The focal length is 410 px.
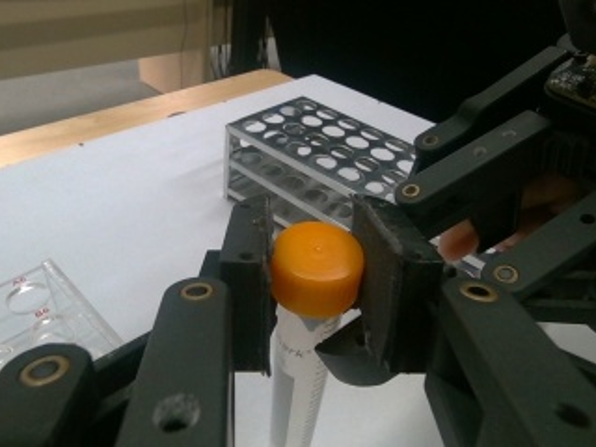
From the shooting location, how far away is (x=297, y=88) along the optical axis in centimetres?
60.9

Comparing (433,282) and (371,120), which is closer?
(433,282)

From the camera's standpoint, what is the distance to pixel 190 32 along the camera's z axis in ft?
5.48

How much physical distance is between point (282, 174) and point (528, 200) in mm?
207

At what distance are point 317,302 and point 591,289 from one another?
0.06 m

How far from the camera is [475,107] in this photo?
5.23 inches

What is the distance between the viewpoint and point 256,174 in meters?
0.33

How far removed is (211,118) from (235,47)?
3.830 feet

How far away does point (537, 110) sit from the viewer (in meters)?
0.13

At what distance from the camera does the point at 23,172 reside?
1.159 ft

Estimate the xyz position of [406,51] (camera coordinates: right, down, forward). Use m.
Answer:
(0.311, -0.496, 1.185)

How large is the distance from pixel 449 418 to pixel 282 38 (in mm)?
1626

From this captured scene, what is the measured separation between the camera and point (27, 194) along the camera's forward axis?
0.33 metres

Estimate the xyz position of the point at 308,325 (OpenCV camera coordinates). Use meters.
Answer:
(0.002, 0.024, 0.095)

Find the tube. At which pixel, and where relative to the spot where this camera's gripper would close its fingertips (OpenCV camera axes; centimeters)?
[297, 379], offset (-0.2, 4.0, -0.2)

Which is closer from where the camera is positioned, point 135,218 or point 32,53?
point 135,218

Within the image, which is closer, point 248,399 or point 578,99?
point 578,99

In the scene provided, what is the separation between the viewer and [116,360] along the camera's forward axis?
67 millimetres
